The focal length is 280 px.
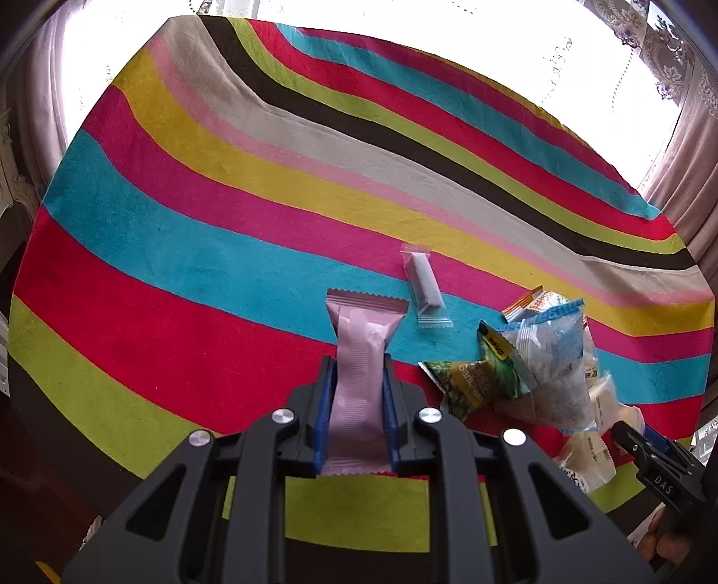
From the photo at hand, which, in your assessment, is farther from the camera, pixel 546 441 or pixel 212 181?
pixel 212 181

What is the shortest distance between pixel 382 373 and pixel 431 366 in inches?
2.62

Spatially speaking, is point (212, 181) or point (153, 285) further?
point (212, 181)

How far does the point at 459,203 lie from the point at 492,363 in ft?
0.68

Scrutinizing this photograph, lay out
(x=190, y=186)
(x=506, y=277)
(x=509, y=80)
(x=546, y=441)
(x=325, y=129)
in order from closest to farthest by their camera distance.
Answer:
(x=546, y=441), (x=190, y=186), (x=506, y=277), (x=325, y=129), (x=509, y=80)

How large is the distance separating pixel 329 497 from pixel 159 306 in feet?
0.49

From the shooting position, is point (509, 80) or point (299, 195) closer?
point (299, 195)

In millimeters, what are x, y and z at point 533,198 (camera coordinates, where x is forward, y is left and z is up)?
(342, -268, 148)

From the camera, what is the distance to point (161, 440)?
100 mm

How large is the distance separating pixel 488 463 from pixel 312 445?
0.165 ft

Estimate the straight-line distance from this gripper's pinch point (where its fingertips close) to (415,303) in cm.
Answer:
7.8

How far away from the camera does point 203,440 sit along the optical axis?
0.06 m

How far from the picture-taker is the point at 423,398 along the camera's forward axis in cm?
9.0

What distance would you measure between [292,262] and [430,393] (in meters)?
0.12

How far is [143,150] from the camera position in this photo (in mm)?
156

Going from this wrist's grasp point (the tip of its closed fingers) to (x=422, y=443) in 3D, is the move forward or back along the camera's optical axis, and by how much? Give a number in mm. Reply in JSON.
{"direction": "back", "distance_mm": 61}

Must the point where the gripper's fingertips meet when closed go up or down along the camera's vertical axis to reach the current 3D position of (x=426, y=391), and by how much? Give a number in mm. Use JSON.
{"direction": "down", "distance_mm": 21}

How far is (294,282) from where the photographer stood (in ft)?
0.58

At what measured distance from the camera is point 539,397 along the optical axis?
4.83 inches

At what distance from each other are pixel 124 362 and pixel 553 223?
20.03 inches

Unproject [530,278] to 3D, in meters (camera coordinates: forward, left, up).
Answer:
(0.247, -0.180, 0.018)

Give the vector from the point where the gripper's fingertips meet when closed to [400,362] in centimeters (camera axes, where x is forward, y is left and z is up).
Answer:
(3.0, -2.5, -0.5)

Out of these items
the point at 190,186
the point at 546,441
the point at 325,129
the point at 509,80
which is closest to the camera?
the point at 546,441

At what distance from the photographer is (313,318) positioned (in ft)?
0.54

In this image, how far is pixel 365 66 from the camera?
1.035 ft

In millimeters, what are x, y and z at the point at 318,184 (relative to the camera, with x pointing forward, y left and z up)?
(235, 36, 101)

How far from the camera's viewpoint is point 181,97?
16.9cm
